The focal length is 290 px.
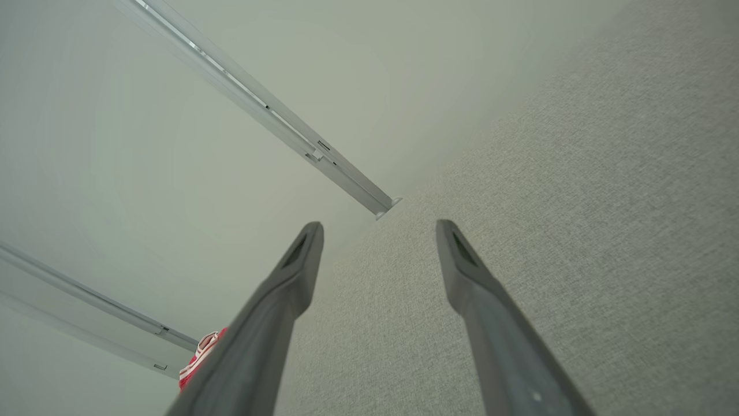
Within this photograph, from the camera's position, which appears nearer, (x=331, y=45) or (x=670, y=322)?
(x=670, y=322)

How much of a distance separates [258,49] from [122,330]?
1.07 m

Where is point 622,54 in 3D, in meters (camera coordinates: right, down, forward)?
(0.266, -0.161, 0.285)

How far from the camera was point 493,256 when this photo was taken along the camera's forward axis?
0.24m

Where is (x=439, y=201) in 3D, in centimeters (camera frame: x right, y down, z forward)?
(9.2, -0.6, 36.9)

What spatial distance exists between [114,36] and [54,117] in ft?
0.97

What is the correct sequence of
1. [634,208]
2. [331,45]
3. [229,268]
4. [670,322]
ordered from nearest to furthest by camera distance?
[670,322], [634,208], [331,45], [229,268]

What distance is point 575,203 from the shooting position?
218 mm

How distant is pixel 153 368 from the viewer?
2.820ft

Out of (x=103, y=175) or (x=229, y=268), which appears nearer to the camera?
(x=103, y=175)

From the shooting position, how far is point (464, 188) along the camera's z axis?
0.34m

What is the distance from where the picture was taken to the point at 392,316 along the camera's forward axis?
0.30 m

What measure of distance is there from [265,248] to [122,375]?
0.54 meters

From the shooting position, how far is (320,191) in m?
0.81

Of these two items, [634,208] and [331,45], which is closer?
[634,208]

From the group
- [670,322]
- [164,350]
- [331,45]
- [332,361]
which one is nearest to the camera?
[670,322]

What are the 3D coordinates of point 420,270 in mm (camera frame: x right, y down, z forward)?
(56, 69, 307)

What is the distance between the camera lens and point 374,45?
2.038 feet

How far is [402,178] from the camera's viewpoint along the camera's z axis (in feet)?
2.57

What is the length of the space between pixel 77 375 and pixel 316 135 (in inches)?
36.45

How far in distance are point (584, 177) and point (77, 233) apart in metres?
1.30

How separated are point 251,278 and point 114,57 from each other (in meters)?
0.71

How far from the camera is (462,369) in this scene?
206mm
